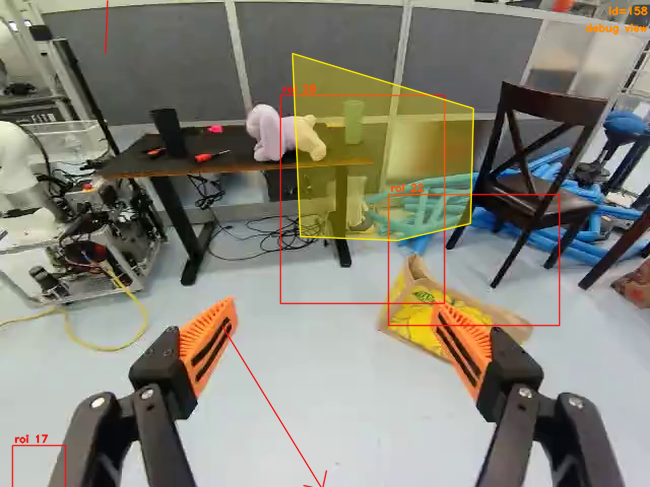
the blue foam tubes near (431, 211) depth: 68 inches
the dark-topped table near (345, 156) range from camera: 41 inches
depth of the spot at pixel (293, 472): 30 inches
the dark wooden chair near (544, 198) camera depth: 39 inches
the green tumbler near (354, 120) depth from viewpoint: 42 inches
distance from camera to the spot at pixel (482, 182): 49 inches
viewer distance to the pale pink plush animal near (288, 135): 37 inches
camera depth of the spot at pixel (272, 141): 35 inches
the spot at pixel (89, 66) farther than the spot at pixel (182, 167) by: 9 inches
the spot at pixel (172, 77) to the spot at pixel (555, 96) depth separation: 19 inches
